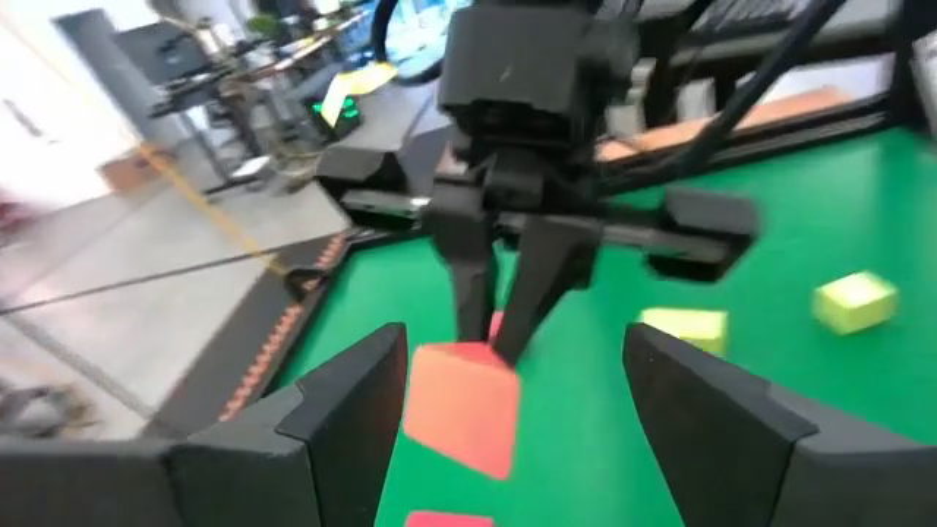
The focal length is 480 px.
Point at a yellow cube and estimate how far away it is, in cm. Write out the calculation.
Pixel: (857, 300)
Edge pixels: (845, 276), (864, 327)
Apparent span = √((864 − 845)² + (327 − 276)²) = 54 px
True span ≈ 4.0 cm
Depth = focal length × true span ÷ apparent span = 480 × 4.0 ÷ 54 = 35.6 cm
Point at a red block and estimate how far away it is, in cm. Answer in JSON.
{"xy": [466, 423], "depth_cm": 15.2}
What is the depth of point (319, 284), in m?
0.683
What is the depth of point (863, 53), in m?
0.679
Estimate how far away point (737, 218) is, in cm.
17.8
